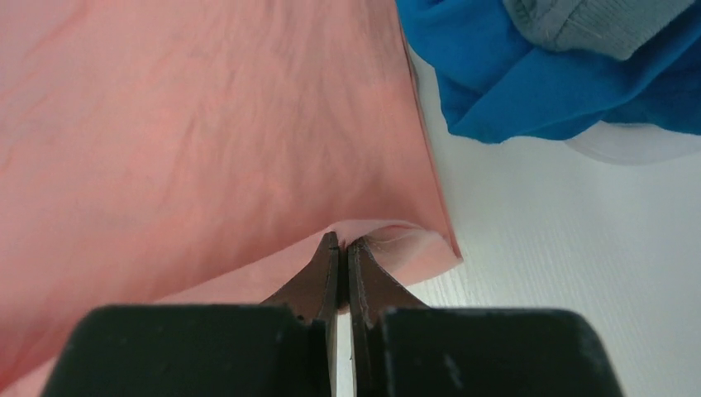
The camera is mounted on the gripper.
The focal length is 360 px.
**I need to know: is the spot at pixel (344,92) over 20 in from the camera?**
No.

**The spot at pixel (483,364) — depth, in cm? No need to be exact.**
The depth is 3 cm.

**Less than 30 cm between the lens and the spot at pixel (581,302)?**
Yes.

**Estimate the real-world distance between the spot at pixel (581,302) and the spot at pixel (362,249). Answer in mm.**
I get 186 mm.

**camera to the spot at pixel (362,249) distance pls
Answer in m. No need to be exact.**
I'd say 0.12 m.

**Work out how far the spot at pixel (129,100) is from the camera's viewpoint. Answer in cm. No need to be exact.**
It's 27 cm away.

